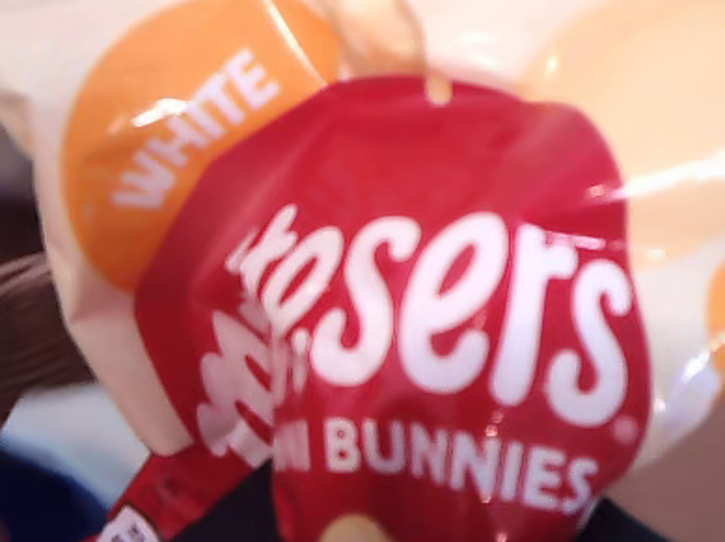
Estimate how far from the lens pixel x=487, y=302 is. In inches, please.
3

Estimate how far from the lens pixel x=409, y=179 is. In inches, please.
4

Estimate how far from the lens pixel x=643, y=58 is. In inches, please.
4

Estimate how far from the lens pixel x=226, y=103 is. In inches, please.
4

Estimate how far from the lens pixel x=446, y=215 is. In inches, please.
4

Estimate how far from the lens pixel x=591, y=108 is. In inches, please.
4

